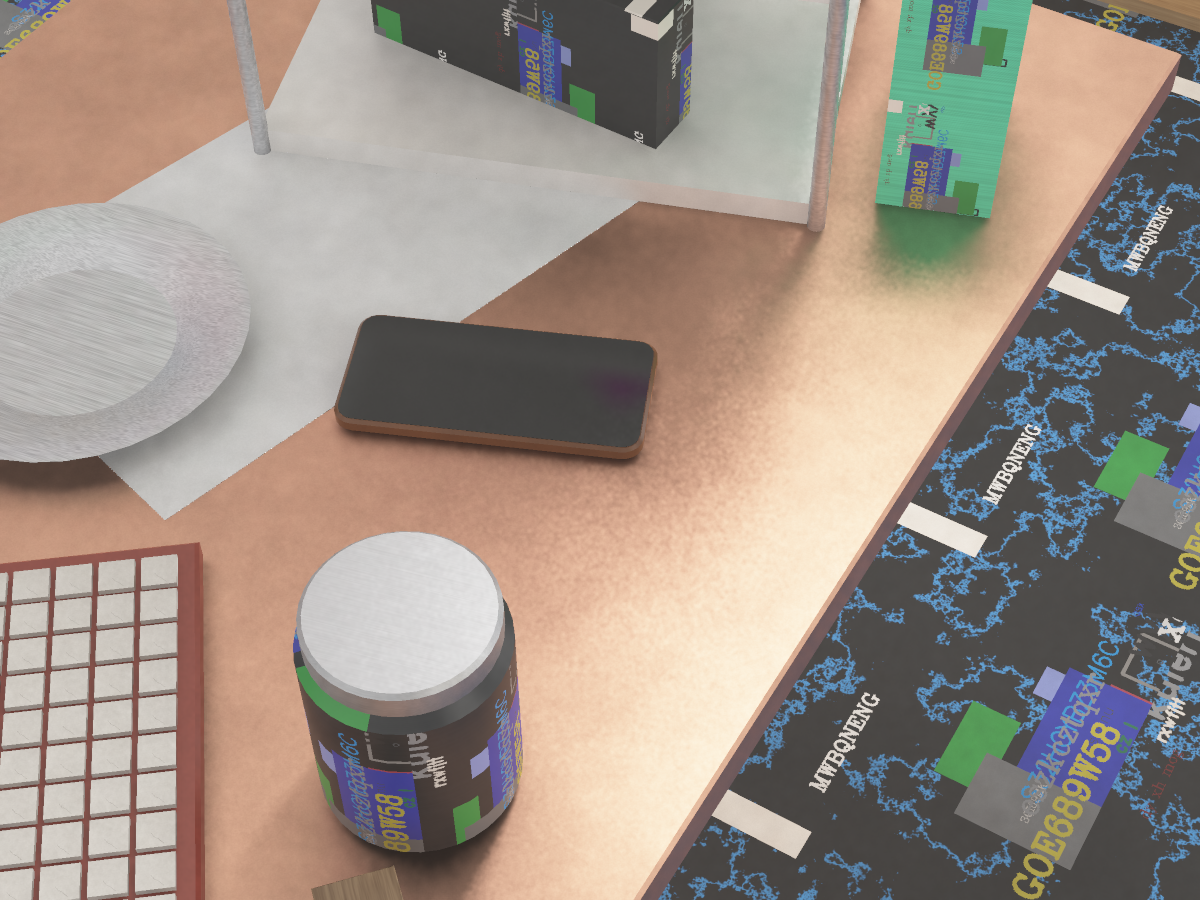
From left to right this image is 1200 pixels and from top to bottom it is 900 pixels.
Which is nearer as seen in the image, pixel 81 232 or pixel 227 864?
pixel 227 864

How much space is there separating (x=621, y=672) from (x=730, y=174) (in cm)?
31.4

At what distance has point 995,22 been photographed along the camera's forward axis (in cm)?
97.2

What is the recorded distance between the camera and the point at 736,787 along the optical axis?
167.1 cm

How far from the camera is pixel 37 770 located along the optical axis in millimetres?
834

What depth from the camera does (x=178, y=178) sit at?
109.2 centimetres

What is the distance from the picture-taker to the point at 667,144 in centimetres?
108.5

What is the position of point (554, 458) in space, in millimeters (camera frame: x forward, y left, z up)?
(963, 22, -4)

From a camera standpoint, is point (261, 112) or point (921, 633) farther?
point (921, 633)

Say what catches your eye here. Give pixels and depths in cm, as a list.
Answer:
- phone [498, 386]: 98.2 cm

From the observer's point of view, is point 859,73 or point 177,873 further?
point 859,73

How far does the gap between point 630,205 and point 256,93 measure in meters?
0.210

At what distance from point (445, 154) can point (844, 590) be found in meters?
0.338

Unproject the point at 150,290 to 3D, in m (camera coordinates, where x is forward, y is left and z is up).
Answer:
(1.031, 0.232, 0.082)

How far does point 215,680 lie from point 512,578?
0.141 metres

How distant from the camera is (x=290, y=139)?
109.7cm

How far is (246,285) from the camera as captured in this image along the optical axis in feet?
3.339

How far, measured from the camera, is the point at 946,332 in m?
1.015
